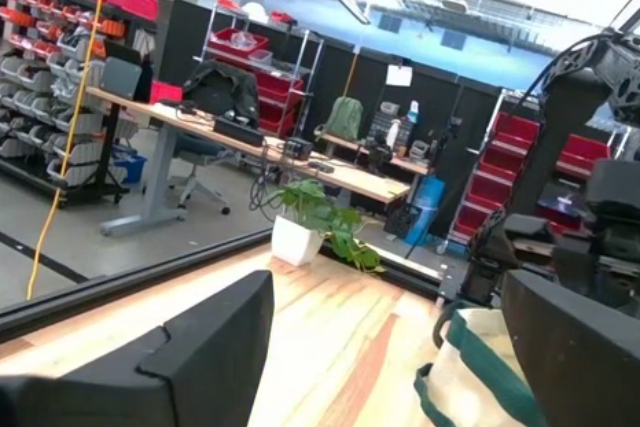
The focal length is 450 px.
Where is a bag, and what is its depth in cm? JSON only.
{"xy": [345, 117], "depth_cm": 400.8}
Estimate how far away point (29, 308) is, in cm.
38.3
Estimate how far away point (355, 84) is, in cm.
418.4
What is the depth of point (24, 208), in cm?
261.7
